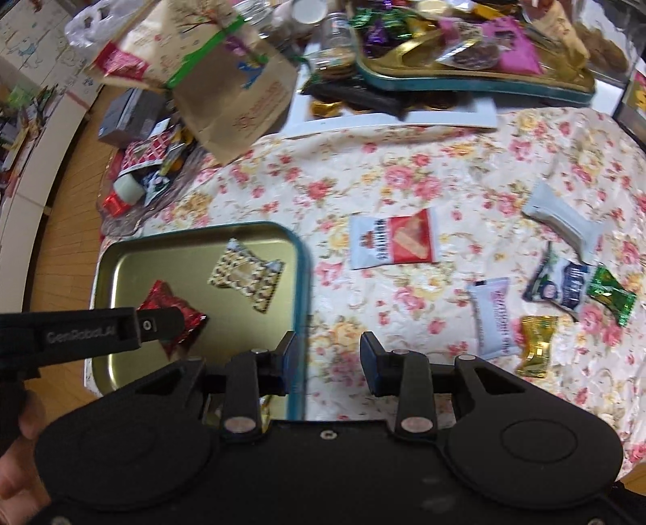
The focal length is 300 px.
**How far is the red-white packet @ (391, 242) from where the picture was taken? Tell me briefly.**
The red-white packet @ (391, 242) has a depth from the camera of 9.9 in.

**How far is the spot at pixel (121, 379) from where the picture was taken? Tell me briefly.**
The spot at pixel (121, 379) has a depth from the camera of 12.3 in.

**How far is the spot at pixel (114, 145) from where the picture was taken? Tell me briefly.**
The spot at pixel (114, 145) has a depth from the camera of 15.3 in.

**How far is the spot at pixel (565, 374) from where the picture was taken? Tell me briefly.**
The spot at pixel (565, 374) has a depth from the camera of 7.3 in.

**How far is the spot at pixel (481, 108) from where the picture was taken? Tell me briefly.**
The spot at pixel (481, 108) has a depth from the camera of 10.0 in.

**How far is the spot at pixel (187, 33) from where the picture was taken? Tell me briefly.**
The spot at pixel (187, 33) has a depth from the camera of 9.1 in.

